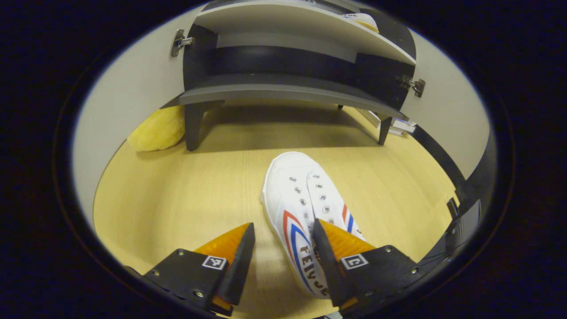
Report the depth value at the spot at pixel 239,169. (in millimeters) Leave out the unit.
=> 194
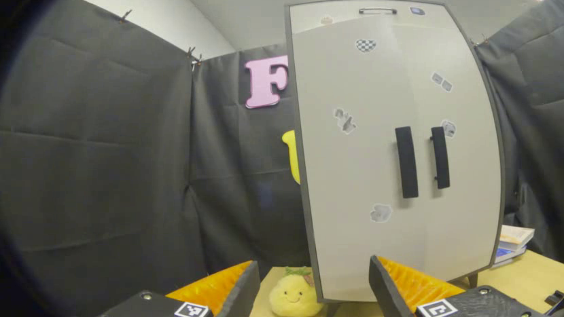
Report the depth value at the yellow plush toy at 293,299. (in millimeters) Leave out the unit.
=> 629
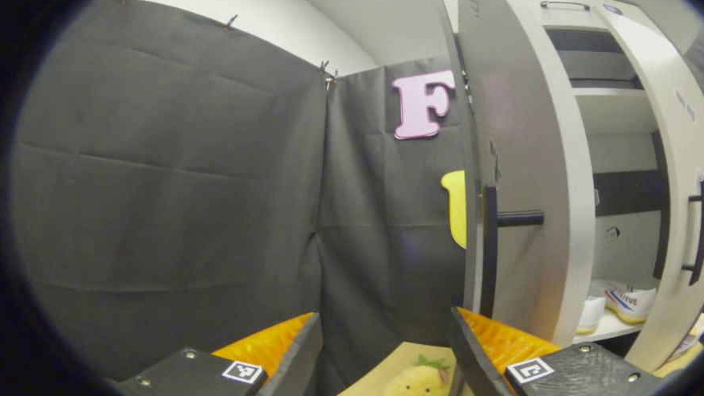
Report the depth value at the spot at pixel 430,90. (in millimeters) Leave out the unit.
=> 977
